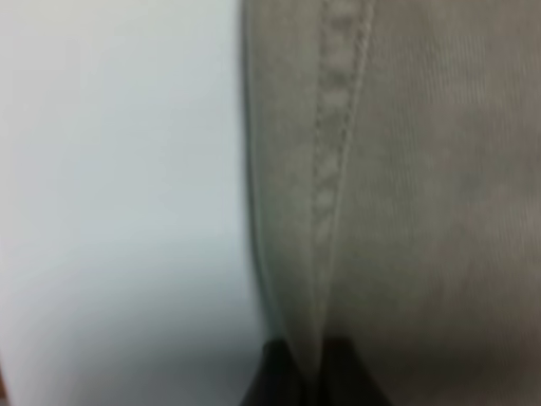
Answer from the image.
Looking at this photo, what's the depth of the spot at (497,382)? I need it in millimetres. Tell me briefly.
The estimated depth of the spot at (497,382) from the camera is 122 millimetres.
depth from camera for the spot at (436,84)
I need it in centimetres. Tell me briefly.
In camera coordinates, the spot at (436,84) has a depth of 11 centimetres.
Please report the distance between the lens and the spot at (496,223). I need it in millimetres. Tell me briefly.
From the lens, the spot at (496,223) is about 113 millimetres away.
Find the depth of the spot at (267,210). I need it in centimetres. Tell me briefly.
The distance from the camera to the spot at (267,210) is 11 centimetres.
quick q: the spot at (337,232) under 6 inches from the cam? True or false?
true
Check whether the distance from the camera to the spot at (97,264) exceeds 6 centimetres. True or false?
true
